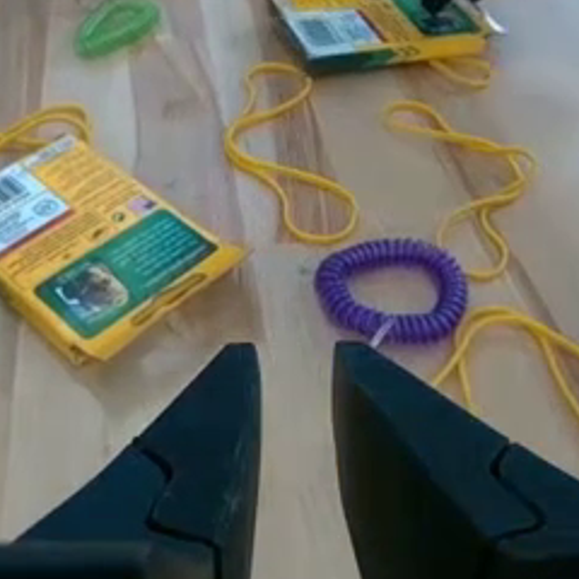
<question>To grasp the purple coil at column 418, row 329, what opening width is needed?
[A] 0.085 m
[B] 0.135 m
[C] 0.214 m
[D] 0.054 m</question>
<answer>[D] 0.054 m</answer>
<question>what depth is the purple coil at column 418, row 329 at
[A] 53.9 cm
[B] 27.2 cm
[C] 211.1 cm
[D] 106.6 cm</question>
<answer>[B] 27.2 cm</answer>
